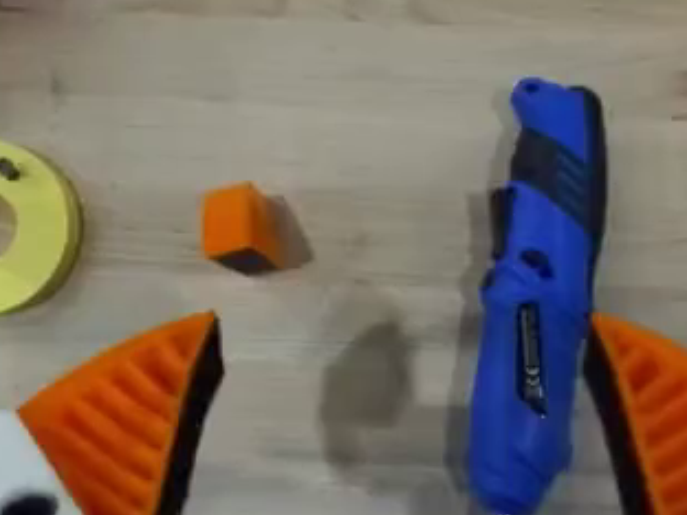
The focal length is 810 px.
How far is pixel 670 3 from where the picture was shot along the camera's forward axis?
0.43 m

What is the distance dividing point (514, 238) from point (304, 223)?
112 millimetres

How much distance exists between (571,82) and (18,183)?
29.2cm

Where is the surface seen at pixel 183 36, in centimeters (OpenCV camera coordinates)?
(-8.5, -11.9, 44.1)

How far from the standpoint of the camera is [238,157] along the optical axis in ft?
1.42

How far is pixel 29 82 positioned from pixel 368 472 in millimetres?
275

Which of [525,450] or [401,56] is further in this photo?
[401,56]

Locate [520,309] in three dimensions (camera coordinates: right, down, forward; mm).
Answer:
(82, 24, 368)

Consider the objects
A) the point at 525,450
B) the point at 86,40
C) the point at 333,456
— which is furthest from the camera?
the point at 86,40

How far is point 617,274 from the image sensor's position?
41.1 cm

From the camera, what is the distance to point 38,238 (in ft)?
1.37

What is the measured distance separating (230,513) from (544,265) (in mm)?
203

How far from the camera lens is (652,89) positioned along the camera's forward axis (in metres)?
0.42

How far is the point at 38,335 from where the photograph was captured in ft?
1.41

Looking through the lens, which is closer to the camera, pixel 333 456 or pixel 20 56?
pixel 333 456

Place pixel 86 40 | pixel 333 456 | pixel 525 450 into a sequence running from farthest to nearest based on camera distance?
pixel 86 40 > pixel 333 456 > pixel 525 450

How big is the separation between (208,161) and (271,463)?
162 mm

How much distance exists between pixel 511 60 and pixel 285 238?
6.03 inches

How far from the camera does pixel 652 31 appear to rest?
1.393 feet

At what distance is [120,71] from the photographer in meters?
0.44

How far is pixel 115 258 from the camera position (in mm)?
430

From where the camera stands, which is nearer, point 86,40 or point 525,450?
point 525,450

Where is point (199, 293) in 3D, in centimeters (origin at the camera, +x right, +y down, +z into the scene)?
(-7.5, 1.9, 42.5)
